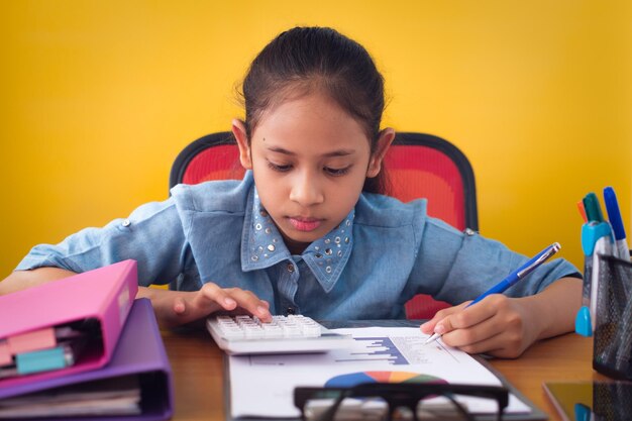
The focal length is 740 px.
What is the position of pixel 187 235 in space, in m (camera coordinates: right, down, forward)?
(-0.18, 0.03, 1.01)

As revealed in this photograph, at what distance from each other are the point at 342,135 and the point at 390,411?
18.9 inches

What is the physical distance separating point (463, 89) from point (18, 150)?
3.58 feet

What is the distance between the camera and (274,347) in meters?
0.62

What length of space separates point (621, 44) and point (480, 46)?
35 cm

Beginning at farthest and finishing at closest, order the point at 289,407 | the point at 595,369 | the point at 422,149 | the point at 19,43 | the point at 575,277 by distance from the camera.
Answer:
the point at 19,43 → the point at 422,149 → the point at 575,277 → the point at 595,369 → the point at 289,407

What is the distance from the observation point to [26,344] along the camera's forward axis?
0.48 meters

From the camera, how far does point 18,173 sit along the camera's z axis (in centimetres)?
178

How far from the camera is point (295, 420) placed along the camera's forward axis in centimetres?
48

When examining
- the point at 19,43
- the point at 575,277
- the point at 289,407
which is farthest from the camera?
the point at 19,43

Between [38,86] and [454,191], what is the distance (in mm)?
1047

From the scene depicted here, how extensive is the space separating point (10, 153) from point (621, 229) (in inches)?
59.4

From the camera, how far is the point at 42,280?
0.88 metres

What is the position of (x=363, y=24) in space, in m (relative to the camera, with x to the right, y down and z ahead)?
(0.12, -0.45, 1.81)

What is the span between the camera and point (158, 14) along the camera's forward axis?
1781 mm

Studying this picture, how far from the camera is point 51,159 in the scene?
1792mm

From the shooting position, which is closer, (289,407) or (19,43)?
(289,407)

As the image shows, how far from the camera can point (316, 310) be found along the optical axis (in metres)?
1.04

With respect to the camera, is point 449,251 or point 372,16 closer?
point 449,251

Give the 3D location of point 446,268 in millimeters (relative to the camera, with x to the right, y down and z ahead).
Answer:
(190, 84, 1078)

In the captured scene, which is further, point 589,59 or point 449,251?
point 589,59

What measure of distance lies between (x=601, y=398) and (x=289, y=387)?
9.1 inches

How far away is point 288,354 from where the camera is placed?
0.64 metres
